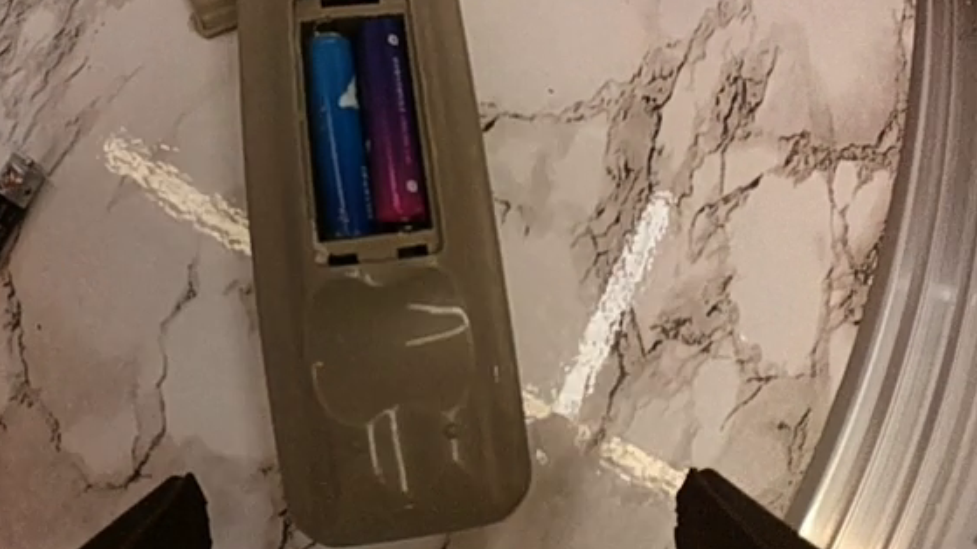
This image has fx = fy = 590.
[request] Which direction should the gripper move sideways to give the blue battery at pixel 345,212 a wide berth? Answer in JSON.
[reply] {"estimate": "right"}
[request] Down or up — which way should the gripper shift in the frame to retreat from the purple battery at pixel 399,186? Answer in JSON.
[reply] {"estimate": "down"}
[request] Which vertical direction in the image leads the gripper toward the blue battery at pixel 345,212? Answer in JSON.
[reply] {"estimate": "up"}
